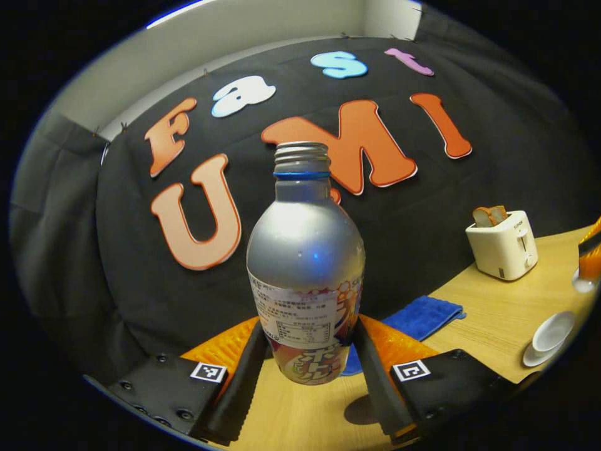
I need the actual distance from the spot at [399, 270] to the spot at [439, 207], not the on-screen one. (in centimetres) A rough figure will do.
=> About 22 cm.
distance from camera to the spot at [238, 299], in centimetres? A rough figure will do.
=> About 45 cm.
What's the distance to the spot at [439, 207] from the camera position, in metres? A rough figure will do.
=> About 0.44 m.
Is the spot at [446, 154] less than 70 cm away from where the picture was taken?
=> Yes.
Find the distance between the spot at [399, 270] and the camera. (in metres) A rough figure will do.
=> About 0.46 m.
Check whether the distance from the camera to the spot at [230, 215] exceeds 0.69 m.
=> No.
